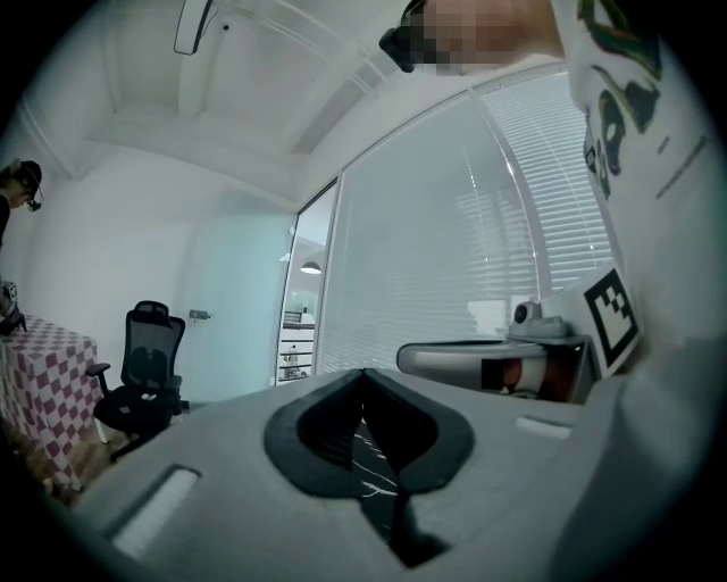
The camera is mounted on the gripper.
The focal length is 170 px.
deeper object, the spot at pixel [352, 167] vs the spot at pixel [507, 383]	the spot at pixel [352, 167]
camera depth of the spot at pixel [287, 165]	207 cm
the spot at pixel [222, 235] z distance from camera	147 cm
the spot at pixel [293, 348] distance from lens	240 cm
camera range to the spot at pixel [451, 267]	57 cm
